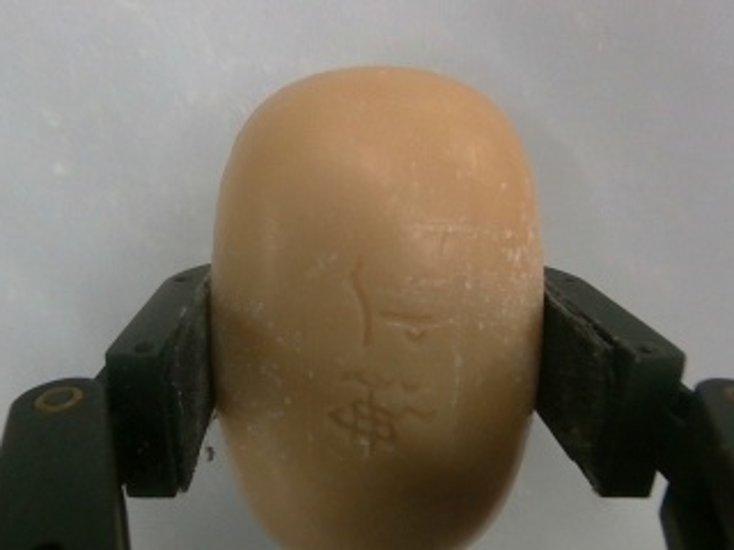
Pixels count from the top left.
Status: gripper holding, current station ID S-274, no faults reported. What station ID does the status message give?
The station ID given is S-274.
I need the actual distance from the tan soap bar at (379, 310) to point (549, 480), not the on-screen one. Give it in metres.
around 0.081 metres
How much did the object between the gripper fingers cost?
I can't tell its price from the photo.
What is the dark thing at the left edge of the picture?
A black gripper finger.
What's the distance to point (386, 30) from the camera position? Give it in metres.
around 0.111 metres
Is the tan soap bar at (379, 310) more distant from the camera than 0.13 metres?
no
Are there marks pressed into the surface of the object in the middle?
Yes, there are.
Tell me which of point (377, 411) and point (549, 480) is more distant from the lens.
point (549, 480)
